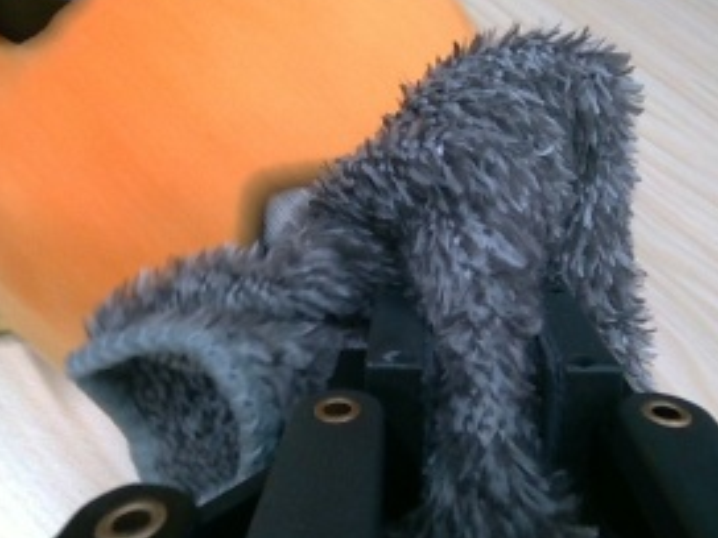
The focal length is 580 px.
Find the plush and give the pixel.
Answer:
(157,106)

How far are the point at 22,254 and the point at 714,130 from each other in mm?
292

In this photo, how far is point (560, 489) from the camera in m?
0.075

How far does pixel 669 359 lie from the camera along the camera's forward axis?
0.189 metres

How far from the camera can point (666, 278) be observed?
0.210 m

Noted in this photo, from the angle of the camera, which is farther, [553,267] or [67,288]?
[67,288]

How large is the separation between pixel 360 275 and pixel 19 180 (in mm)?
82

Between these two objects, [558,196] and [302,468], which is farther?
[558,196]

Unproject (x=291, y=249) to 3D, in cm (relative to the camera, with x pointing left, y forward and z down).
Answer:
(1.1, 9.6, -0.3)

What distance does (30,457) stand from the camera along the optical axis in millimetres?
147

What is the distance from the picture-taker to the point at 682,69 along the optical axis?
0.972 ft

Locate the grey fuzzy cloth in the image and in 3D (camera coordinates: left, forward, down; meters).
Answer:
(500, 199), at (-0.022, 0.086, -0.011)

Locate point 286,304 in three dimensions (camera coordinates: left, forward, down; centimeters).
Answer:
(1.1, 9.4, 0.6)

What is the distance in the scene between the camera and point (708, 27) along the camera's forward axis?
32.9 cm

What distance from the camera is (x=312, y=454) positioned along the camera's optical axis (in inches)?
2.48

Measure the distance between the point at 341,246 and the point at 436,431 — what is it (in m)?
0.033

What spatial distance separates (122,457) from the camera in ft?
0.490

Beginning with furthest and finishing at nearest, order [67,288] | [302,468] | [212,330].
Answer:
[67,288]
[212,330]
[302,468]

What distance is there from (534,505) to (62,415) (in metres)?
0.128
